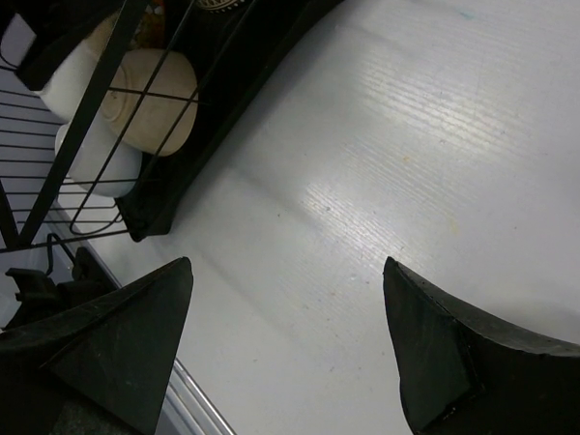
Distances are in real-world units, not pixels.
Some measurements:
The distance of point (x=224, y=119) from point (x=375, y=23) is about 18 centimeters.
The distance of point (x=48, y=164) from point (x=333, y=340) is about 70 centimeters.
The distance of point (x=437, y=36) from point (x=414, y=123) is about 7 centimeters.
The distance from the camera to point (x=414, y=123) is 33 centimeters.
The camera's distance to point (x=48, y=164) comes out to 78 centimeters.
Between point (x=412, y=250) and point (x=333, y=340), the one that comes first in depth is point (x=412, y=250).
